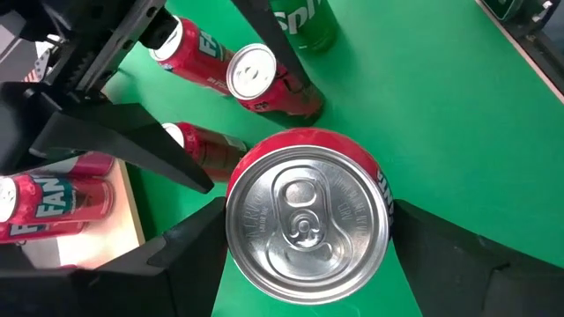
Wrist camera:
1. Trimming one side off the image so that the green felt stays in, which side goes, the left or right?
left
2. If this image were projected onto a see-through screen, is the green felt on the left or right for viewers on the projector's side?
right
